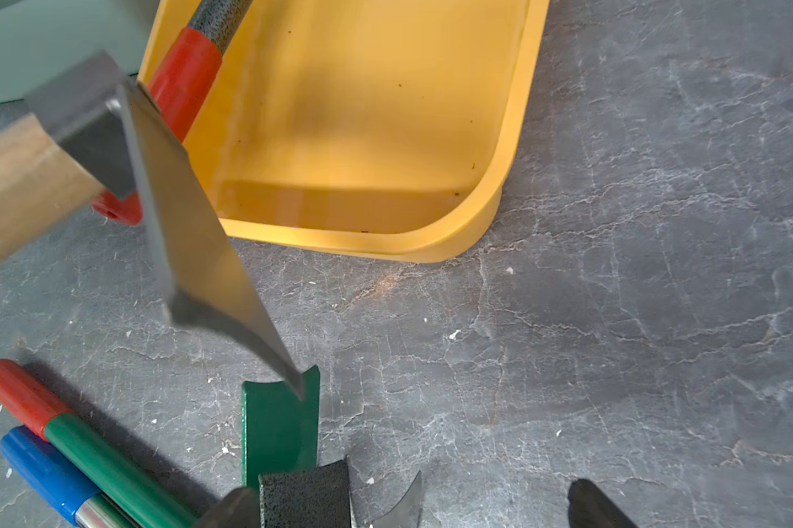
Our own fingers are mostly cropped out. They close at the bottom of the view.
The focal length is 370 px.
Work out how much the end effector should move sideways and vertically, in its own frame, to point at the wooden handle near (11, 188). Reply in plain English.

The gripper should go 128 mm to the left and 67 mm up.

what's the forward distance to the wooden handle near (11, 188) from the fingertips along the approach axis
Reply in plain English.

I'd say 58 mm.

